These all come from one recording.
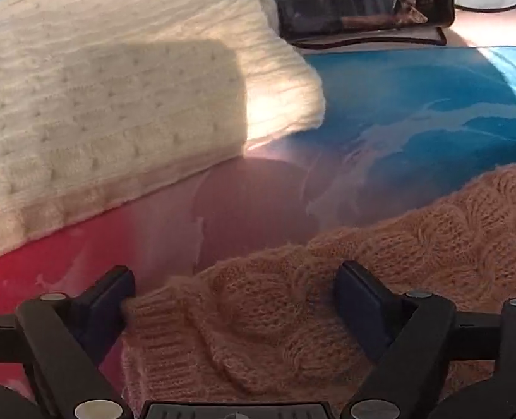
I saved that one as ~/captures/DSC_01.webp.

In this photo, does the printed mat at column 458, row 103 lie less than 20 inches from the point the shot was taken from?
yes
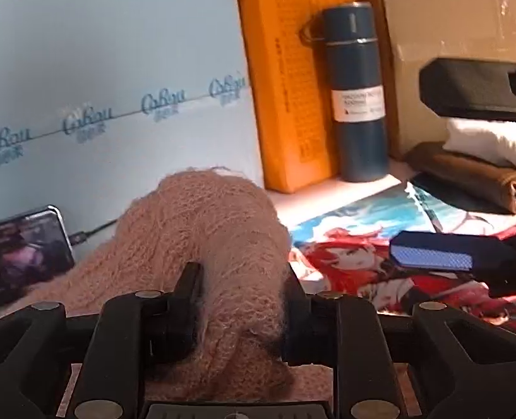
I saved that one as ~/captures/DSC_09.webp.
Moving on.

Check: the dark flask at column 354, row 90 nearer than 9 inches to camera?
no
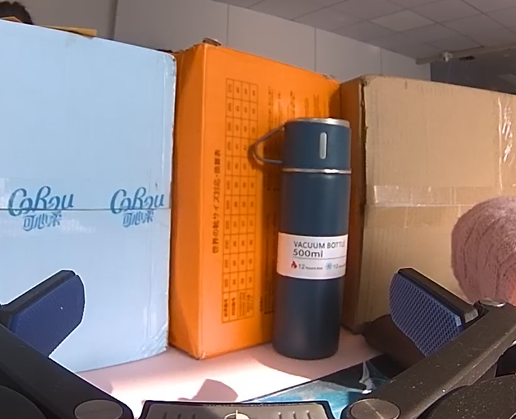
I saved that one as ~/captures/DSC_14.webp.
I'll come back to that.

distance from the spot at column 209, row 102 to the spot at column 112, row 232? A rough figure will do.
5 inches
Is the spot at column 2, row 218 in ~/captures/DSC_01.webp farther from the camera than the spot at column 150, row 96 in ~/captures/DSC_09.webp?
no
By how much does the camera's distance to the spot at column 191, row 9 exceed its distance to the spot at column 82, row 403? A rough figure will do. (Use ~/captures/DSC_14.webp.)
160 inches
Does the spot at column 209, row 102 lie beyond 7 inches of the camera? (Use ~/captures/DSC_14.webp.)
yes
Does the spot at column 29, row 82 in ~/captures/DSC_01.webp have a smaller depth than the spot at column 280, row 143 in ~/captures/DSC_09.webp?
yes
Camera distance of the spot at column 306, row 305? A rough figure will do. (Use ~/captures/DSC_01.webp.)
6 inches
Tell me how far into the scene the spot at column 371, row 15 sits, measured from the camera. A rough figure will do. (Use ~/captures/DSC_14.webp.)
177 inches
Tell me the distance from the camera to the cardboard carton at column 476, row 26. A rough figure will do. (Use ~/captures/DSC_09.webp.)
23 inches
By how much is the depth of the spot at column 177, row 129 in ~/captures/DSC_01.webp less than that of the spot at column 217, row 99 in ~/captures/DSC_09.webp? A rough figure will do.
13 inches
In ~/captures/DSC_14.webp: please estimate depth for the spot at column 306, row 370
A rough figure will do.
15 inches
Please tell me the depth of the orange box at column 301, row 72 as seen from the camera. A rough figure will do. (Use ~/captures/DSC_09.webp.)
22 inches
